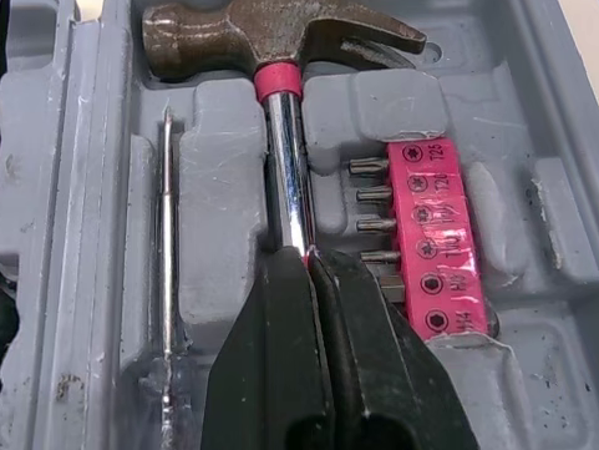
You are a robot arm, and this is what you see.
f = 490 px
what depth is the spot at 598,1 at
Report lengths in inches. Tell me briefly.
Answer:
Depth: 6.2 in.
What's the distance to the hammer @ 280,31 from the camera position (inches)? Tell me briefly.
Answer:
I'd estimate 5.0 in.
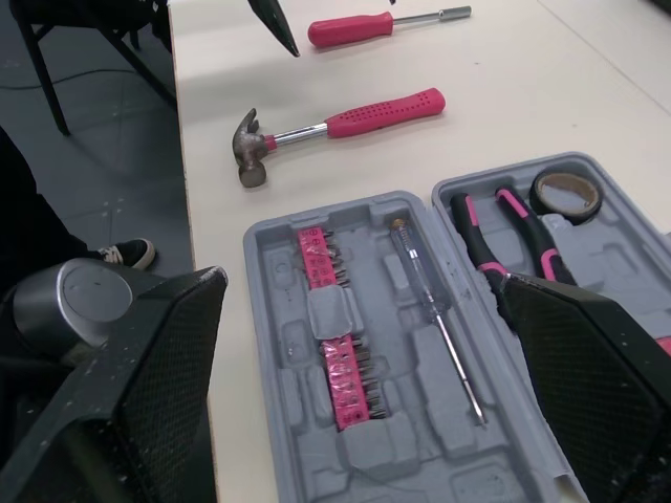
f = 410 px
what depth is the spot at 262,406 at
Report lengths in inches. Tell me briefly.
Answer:
Depth: 9.0 in.
What's the distance to the pink screwdriver @ 356,28 from the camera position (inches)? Tell me briefly.
Answer:
I'd estimate 16.4 in.
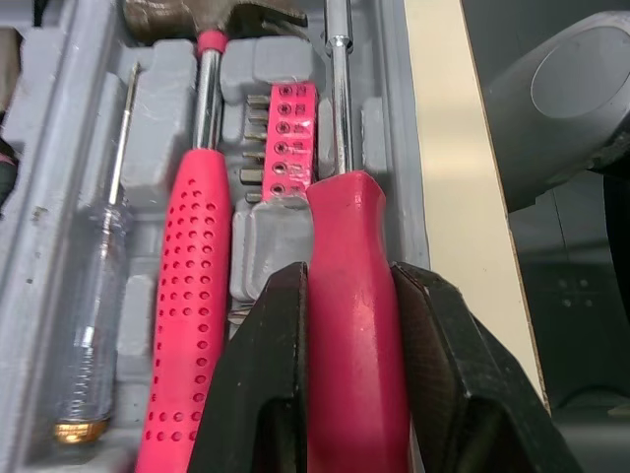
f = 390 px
what depth is the spot at 570,220 at
Report lengths in inches. Tell me briefly.
Answer:
Depth: 33.5 in.
What's the distance to the pink bit holder @ 293,148 from the camera position (inches)? Tell me briefly.
Answer:
I'd estimate 5.1 in.
